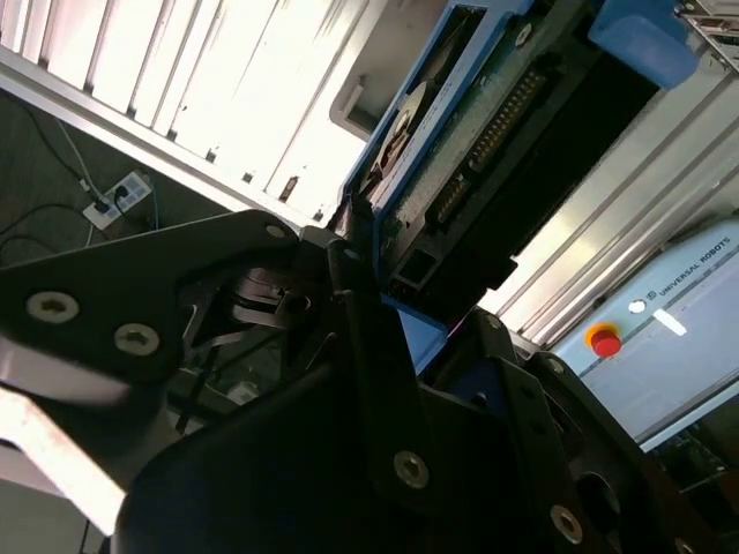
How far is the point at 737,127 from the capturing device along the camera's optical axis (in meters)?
0.421

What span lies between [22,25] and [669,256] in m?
0.635

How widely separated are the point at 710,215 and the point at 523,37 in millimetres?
479

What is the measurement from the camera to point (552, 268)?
50.5 cm

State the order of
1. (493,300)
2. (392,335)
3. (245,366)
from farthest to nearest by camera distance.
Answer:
1. (245,366)
2. (493,300)
3. (392,335)

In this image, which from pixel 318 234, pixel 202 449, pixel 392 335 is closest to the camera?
pixel 202 449

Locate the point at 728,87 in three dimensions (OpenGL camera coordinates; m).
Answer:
(0.321, 0.167, -0.403)

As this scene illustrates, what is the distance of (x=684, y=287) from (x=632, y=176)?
134 millimetres

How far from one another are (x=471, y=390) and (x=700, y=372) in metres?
0.572

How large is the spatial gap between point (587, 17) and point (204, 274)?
9.2cm

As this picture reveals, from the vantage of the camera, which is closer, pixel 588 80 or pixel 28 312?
pixel 28 312

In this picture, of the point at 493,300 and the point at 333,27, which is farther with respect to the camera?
the point at 493,300

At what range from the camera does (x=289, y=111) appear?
1.392ft

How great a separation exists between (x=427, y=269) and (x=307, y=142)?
35.1 centimetres

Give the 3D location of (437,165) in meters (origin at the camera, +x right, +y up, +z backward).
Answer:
(0.019, 0.030, -0.126)

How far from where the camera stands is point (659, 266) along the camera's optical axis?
18.19 inches

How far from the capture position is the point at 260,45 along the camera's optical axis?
1.297 ft

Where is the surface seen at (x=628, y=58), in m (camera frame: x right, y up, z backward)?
(0.051, 0.043, -0.089)

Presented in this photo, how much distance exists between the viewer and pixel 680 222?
47.2 cm

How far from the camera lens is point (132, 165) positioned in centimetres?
131.5

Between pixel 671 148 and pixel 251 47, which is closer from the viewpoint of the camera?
pixel 251 47

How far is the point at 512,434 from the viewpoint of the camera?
0.083 m

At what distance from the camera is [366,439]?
0.214 ft
